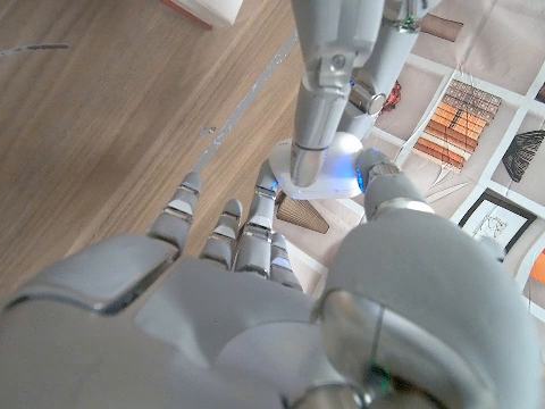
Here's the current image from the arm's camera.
Farther one, point (311, 261) or point (362, 51)?

point (311, 261)

Point (459, 205) — depth in centimeters?

50.6 centimetres

Guess how far point (34, 38) is from the lens. (Unit: centimeters)

16.3 centimetres

Point (233, 124) — depth in centimeters?

36.1 centimetres

which one is more distant point (267, 18) or point (538, 307)

point (538, 307)

I'd like to know the distance between point (233, 124) and point (34, 38). (Unit: centimeters)

21.9 centimetres

